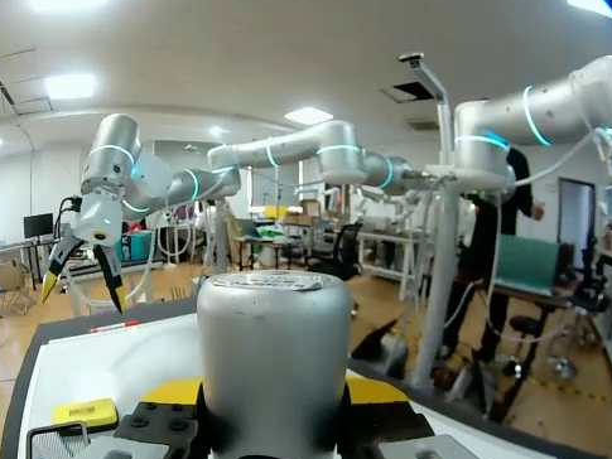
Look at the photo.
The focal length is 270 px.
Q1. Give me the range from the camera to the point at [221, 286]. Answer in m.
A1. Roughly 0.07 metres

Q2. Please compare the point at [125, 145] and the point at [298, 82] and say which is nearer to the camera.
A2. The point at [125, 145]

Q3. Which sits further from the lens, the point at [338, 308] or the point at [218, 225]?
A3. The point at [218, 225]

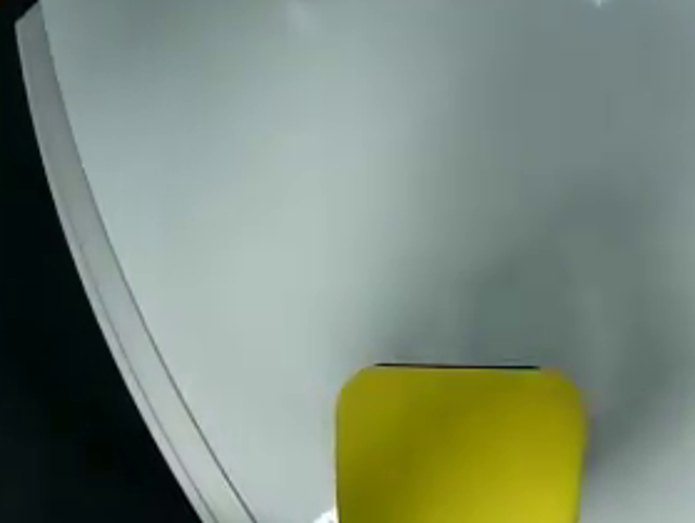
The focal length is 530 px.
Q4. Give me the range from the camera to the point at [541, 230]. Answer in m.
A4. Roughly 0.15 metres

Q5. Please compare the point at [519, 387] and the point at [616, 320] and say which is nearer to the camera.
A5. The point at [519, 387]

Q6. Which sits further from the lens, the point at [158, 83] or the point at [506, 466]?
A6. The point at [158, 83]

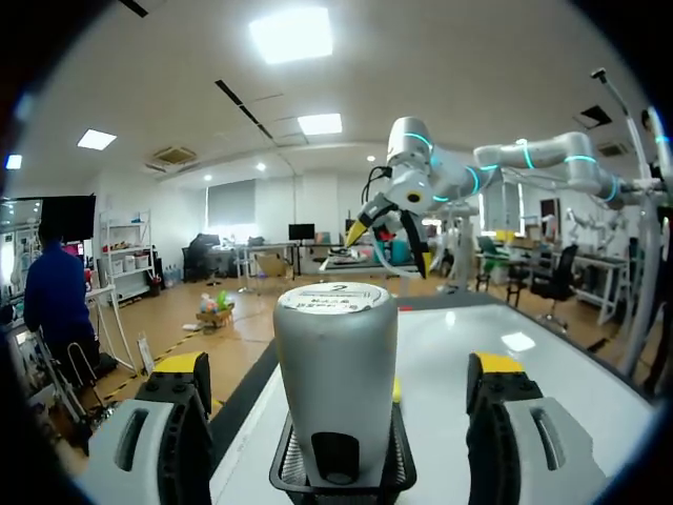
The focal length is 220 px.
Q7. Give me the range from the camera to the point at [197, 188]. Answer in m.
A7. Roughly 4.69 metres

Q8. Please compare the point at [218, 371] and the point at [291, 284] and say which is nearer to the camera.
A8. The point at [218, 371]

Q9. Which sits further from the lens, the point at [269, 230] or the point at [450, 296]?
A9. The point at [269, 230]

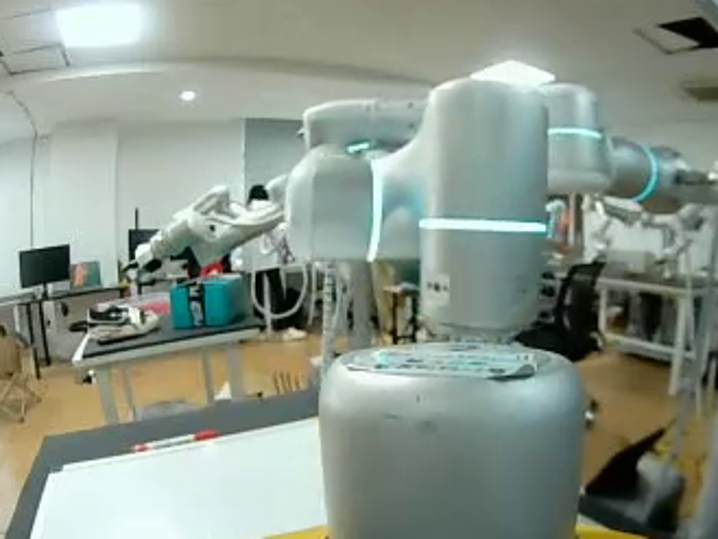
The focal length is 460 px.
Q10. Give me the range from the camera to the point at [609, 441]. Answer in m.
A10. Roughly 1.98 metres

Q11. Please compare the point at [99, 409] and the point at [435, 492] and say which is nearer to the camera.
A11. The point at [435, 492]

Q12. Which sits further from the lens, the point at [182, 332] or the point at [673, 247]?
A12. The point at [673, 247]

